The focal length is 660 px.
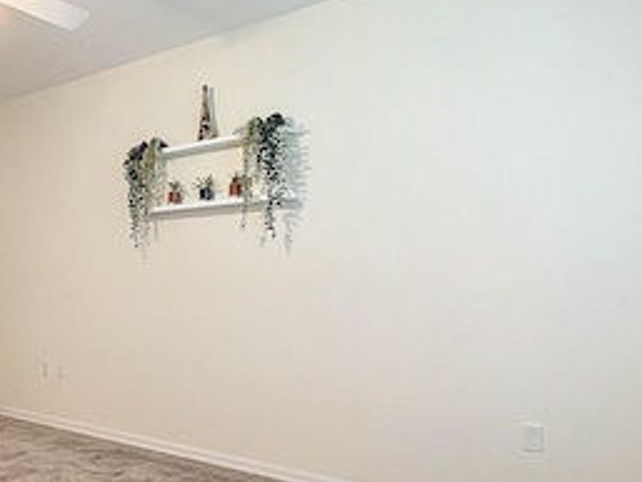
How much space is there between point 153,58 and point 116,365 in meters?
2.16

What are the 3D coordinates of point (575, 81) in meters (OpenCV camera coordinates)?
(1.01, -0.67, 3.35)

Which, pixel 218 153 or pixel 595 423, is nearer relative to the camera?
pixel 595 423

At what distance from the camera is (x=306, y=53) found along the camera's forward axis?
12.9ft

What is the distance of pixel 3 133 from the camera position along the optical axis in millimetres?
5183

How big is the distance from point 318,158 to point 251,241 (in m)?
0.62

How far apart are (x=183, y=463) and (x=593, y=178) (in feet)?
8.72

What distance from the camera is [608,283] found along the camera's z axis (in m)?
3.24

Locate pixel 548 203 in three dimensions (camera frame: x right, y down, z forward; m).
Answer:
(0.93, -0.15, 3.36)

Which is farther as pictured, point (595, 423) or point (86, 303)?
point (86, 303)

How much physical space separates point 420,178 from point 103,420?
2.74 m

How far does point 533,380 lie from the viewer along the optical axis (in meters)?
3.33

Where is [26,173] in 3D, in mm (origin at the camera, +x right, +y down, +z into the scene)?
(-2414, -568, 5041)

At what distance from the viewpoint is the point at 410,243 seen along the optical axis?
11.9 ft

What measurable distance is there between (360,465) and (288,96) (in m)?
2.10

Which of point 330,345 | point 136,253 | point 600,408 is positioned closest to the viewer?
point 600,408

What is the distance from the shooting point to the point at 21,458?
3.79 metres

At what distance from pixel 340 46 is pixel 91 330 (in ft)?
8.47

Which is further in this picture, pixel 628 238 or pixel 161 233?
pixel 161 233

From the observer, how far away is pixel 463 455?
3.44 m

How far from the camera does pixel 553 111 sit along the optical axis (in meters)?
3.38

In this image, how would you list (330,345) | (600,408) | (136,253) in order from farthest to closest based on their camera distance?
(136,253)
(330,345)
(600,408)

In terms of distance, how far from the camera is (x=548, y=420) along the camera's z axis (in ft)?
10.8
